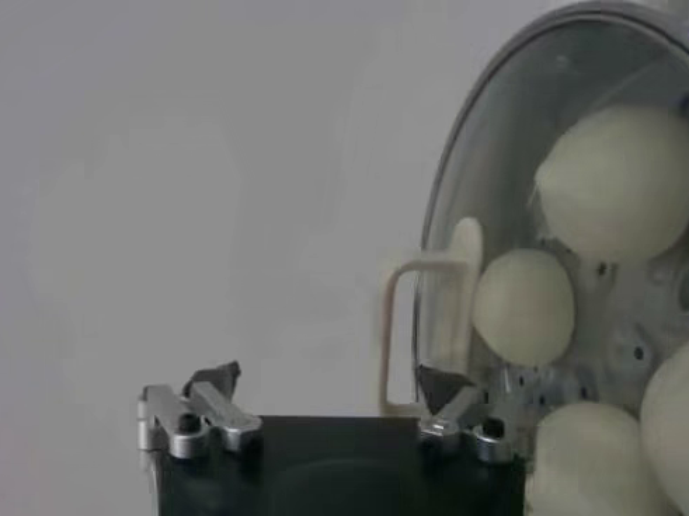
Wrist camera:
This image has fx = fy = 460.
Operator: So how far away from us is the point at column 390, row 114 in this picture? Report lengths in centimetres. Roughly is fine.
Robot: The point at column 390, row 114 sits about 51 centimetres away.
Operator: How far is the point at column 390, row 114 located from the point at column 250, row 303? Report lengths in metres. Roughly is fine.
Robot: Straight line: 0.26 metres.
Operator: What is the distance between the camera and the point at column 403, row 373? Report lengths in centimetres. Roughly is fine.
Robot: Around 54 centimetres.
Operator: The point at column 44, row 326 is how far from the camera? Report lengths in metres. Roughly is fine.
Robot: About 0.49 metres from the camera.
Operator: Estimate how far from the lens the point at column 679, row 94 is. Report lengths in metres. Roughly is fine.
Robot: The point at column 679, row 94 sits about 0.22 metres away.
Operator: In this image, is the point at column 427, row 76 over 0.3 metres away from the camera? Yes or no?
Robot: yes
